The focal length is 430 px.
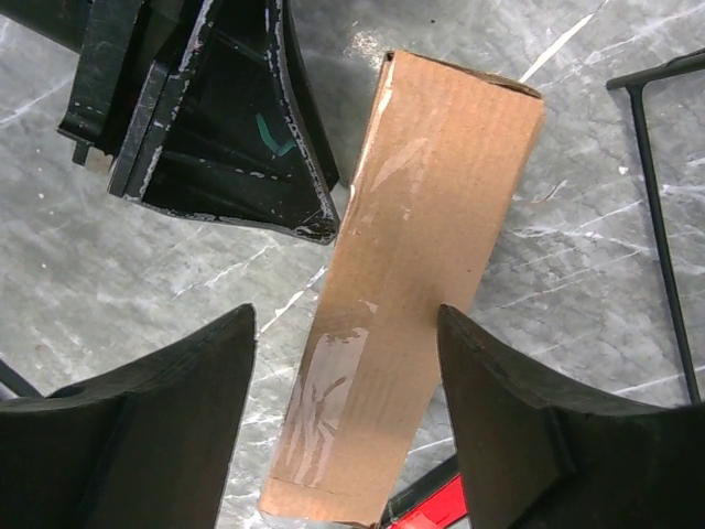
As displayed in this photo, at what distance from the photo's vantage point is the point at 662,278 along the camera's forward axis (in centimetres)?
23.2

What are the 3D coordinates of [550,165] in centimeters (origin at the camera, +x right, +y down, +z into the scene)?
(9.8, -5.0, 22.2)

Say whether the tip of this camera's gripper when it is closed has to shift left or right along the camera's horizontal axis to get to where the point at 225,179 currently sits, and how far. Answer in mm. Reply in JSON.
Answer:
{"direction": "left", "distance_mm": 43}

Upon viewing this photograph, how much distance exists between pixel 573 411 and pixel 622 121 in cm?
20.4

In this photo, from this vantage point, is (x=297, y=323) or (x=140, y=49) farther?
(x=297, y=323)

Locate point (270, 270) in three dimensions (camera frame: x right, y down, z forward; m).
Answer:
(-0.053, 0.005, 0.254)

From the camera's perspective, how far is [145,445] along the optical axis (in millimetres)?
75

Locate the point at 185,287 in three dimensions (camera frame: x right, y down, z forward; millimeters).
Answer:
(-106, 15, 262)

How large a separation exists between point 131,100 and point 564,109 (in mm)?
193

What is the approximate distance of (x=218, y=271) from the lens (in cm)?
25.7

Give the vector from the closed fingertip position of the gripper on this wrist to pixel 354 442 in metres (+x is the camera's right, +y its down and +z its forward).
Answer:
(0.003, 0.051, 0.018)

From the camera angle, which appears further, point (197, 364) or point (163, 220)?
point (163, 220)

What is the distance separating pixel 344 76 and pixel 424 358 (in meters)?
0.15

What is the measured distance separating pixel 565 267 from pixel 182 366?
209 millimetres

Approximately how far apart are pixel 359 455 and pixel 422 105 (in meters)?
0.13

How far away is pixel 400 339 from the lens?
6.08 inches

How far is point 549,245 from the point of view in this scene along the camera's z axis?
9.19 inches

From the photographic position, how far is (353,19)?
0.21m

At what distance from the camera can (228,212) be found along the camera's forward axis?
0.16 meters

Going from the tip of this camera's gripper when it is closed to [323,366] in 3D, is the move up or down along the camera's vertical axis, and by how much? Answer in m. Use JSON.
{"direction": "down", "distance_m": 0.019}

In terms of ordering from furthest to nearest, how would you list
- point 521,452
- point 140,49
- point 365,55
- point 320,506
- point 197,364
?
1. point 365,55
2. point 320,506
3. point 140,49
4. point 197,364
5. point 521,452

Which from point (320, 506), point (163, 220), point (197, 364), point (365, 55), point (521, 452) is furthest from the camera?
point (163, 220)

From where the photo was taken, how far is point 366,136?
134 mm

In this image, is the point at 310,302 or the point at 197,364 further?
the point at 310,302

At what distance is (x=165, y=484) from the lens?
0.270 feet

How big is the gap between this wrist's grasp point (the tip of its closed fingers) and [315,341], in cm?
1.5
